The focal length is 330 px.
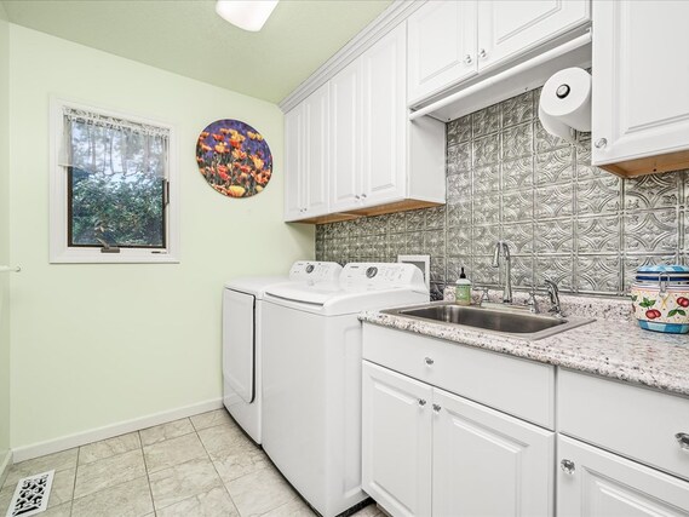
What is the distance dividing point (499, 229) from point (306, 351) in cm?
110

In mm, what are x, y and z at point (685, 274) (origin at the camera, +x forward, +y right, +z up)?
(1029, 1064, -49)

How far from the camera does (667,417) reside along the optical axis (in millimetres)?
701

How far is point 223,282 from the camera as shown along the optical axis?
257 cm

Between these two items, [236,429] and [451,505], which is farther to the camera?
[236,429]

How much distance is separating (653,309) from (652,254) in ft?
0.86

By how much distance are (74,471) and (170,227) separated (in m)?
1.48

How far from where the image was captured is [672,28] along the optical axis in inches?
36.1

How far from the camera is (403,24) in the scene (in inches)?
67.4

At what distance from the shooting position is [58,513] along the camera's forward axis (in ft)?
4.91

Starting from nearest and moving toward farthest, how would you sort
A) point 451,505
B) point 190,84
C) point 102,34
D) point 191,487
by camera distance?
point 451,505, point 191,487, point 102,34, point 190,84

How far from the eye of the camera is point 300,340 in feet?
4.99

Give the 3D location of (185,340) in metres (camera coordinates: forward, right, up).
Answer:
(2.41, -1.14, -0.59)

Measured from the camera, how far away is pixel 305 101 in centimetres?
253

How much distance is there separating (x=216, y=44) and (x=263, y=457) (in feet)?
8.04

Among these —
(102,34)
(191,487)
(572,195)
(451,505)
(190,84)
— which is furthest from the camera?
(190,84)

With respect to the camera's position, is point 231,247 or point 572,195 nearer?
point 572,195

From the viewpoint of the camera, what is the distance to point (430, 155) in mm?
1818

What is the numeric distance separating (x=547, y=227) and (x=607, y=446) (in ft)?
3.10

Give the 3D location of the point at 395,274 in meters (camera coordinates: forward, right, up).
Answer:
(1.89, 0.29, -0.09)

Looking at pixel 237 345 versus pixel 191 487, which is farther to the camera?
pixel 237 345

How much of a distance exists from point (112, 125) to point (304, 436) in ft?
7.24

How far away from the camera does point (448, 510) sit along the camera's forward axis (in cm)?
113
